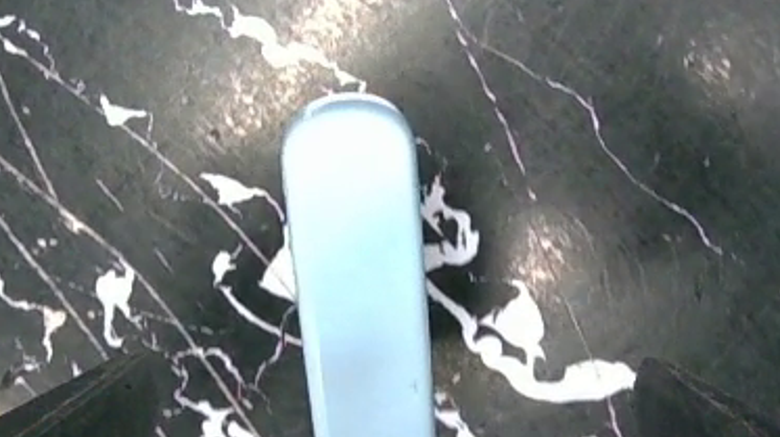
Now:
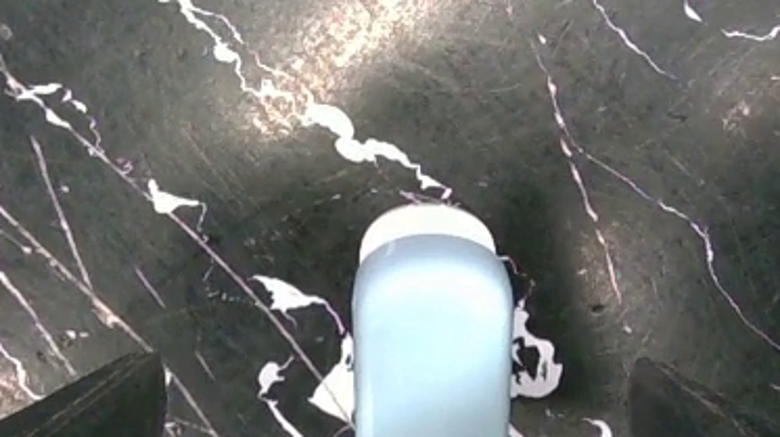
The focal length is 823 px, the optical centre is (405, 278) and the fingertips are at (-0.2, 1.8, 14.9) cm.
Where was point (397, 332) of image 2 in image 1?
[316, 180]
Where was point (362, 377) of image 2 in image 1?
[292, 230]
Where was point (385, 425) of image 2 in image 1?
[316, 271]
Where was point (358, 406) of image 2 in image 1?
[294, 262]
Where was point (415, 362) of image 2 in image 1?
[335, 205]
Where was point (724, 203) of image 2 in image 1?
[602, 77]
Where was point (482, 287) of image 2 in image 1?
[388, 132]
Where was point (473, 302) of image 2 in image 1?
[383, 145]
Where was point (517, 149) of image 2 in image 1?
[420, 42]
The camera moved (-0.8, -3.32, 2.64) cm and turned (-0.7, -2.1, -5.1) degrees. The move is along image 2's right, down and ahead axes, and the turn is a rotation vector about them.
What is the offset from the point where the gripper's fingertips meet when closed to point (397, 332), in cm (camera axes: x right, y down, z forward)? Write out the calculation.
Same point in image 1: (316, 180)
Lens distortion: small
Corrected for the turn = (316, 180) rotated by (0.7, 2.1, 5.1) degrees = (356, 164)
Parallax in y = 164 - 332 = -168 px
Pixels from centre = 164 - 278 = -114 px
Depth = (focal length * move down - pixels from centre * move ahead) / parallax = (823 * (-3.32) - (-114) * 2.64) / (-168) = (-2732.36 - (-300.96)) / (-168) = -2431.4 / (-168) = 14.5 cm
Right of the camera = (x - centre x) * depth / focal length = (397 - 405) * 14.5 / 823 = -0.1 cm
Down from the camera = (y - centre y) * depth / focal length = (332 - 278) * 14.5 / 823 = 1.0 cm
Offset = (right, down, depth) - fingertips = (-0.1, 1.0, 14.5) - (-0.2, 1.8, 14.9) = (0.1, -0.8, -0.4) cm
Between the fingers? yes
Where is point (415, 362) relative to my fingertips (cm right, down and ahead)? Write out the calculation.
Same point in image 1: (335, 205)
Lens distortion: small
Corrected for the turn = (335, 205) rotated by (0.7, 2.1, 5.1) degrees = (372, 190)
Parallax in y = 190 - 362 = -172 px
Pixels from centre = 190 - 278 = -88 px
Depth = (focal length * move down - pixels from centre * move ahead) / parallax = (823 * (-3.32) - (-88) * 2.64) / (-172) = (-2732.36 - (-232.32)) / (-172) = -2500.04 / (-172) = 14.5 cm
Right of the camera = (x - centre x) * depth / focal length = (415 - 405) * 14.5 / 823 = 0.2 cm
Down from the camera = (y - centre y) * depth / focal length = (362 - 278) * 14.5 / 823 = 1.5 cm
Offset = (right, down, depth) - fingertips = (0.2, 1.5, 14.5) - (-0.2, 1.8, 14.9) = (0.4, -0.3, -0.4) cm
Between the fingers? yes
